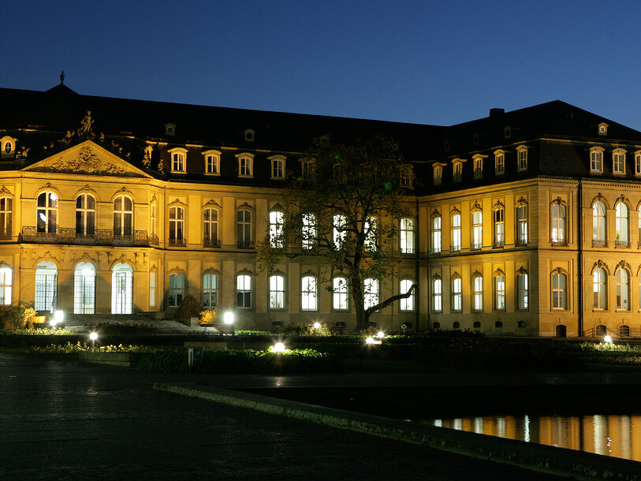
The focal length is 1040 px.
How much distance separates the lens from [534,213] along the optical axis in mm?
61235

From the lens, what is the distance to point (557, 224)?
62095 mm

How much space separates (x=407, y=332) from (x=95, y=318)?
56.5 feet

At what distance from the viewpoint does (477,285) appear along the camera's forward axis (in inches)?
2608

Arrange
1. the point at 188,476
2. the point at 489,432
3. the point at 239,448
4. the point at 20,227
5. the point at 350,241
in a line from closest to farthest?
the point at 188,476 → the point at 239,448 → the point at 489,432 → the point at 350,241 → the point at 20,227

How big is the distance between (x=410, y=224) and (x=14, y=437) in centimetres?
5962

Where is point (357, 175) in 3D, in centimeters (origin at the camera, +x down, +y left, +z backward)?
(-310, -176, -4948)

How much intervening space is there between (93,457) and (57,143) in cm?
5091

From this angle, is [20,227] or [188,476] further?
[20,227]

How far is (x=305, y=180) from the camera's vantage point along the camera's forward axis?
5032 centimetres

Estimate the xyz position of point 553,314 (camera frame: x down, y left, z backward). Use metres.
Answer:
(4.31, -13.59, -60.84)

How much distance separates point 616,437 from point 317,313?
53.6 meters

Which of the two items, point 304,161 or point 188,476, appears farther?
point 304,161

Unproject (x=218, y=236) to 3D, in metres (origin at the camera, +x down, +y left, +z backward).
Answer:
(-0.23, 6.64, -67.17)

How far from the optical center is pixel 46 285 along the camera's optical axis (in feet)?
196

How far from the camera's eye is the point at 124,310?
200 feet

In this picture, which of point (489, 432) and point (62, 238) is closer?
point (489, 432)

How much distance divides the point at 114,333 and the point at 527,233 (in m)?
27.0

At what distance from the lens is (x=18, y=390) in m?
20.5

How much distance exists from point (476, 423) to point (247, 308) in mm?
51556

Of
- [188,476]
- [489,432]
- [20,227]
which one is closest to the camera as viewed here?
[188,476]

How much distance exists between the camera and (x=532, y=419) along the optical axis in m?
17.3

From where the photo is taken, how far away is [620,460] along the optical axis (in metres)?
10.3
